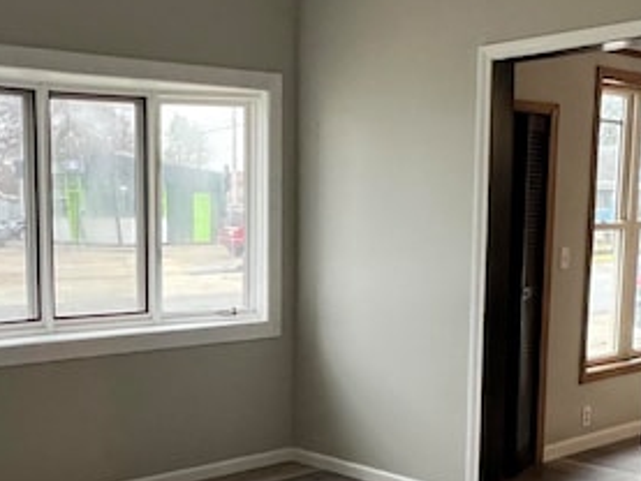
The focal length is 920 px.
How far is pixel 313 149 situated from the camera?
5.18 m

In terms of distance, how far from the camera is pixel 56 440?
421cm

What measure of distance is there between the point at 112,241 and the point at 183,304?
0.58 meters

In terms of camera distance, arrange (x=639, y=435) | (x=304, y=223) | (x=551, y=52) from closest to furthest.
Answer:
(x=551, y=52) < (x=304, y=223) < (x=639, y=435)

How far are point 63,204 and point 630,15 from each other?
2590 mm

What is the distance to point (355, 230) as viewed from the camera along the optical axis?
16.3 feet

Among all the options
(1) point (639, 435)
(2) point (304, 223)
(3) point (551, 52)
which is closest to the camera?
(3) point (551, 52)

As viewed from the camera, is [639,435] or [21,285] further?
[639,435]

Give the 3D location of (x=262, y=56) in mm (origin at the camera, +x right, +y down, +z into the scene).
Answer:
(-327, -981, 5094)

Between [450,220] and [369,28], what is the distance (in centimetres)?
111

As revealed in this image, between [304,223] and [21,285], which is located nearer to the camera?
[21,285]

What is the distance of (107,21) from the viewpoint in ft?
14.4

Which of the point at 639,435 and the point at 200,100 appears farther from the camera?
the point at 639,435

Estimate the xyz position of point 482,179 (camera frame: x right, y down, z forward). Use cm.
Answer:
(72, -27, 446)

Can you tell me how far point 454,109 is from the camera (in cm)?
457

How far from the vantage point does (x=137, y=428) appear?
14.9 feet

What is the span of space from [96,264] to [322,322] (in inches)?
52.0

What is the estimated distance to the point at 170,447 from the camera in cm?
469

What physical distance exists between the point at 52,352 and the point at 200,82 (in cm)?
159

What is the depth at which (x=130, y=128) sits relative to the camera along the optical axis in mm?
4728

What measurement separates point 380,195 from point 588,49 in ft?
3.88

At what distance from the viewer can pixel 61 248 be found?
4440 mm

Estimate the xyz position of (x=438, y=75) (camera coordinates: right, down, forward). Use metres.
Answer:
(0.54, -0.77, 4.64)
